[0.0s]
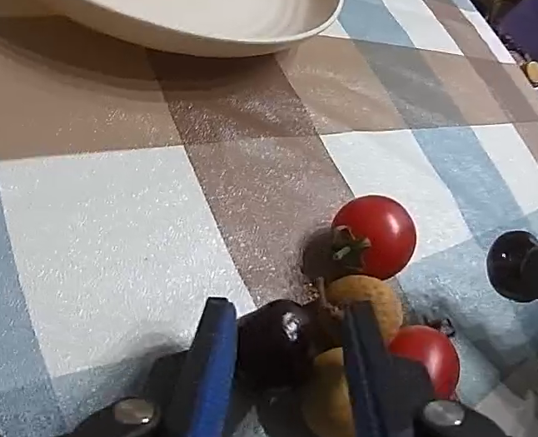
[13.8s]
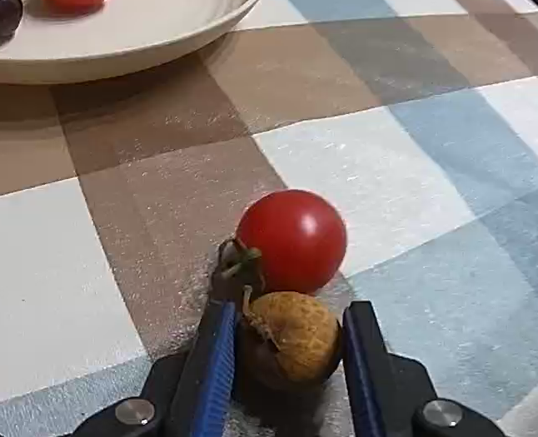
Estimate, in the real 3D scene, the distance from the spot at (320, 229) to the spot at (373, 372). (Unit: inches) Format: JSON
{"estimate_in": 2.0}

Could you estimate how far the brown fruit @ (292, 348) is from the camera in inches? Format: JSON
{"estimate_in": 4.6}

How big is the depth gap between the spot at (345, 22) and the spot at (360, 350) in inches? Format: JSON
{"estimate_in": 5.9}

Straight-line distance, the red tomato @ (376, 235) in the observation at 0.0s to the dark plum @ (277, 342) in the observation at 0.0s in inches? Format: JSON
{"estimate_in": 2.2}

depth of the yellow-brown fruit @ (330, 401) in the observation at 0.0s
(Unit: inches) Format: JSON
{"estimate_in": 5.0}

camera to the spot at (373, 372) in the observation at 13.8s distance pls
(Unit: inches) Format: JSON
{"estimate_in": 3.7}

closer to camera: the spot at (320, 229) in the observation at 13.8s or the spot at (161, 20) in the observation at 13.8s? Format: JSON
{"estimate": "spot at (320, 229) in the observation at 13.8s"}

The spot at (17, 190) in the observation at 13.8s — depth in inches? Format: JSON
{"estimate_in": 5.9}

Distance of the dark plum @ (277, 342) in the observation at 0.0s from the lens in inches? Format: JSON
{"estimate_in": 5.0}

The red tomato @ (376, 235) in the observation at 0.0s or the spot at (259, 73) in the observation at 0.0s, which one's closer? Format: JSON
{"estimate": "red tomato @ (376, 235) in the observation at 0.0s"}

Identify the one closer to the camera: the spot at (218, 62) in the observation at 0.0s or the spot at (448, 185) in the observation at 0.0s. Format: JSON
{"estimate": "spot at (218, 62) in the observation at 0.0s"}

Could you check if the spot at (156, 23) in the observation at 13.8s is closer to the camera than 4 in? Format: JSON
{"estimate": false}

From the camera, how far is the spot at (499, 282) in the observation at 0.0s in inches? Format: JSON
{"estimate_in": 6.5}

